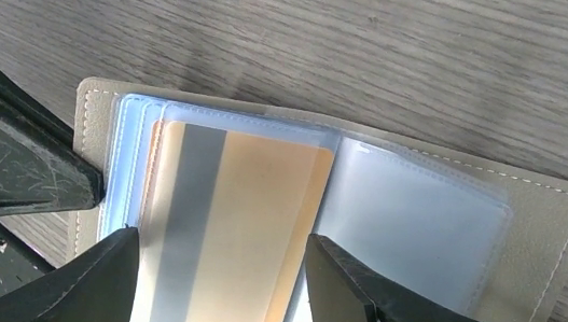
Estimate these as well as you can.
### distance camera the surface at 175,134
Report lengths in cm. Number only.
13.9

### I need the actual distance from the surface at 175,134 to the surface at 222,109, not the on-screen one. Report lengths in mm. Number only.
17

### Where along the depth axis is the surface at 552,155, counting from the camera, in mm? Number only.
138

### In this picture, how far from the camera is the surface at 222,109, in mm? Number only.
144

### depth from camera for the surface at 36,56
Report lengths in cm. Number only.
21.7

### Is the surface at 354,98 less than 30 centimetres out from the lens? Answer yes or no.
yes

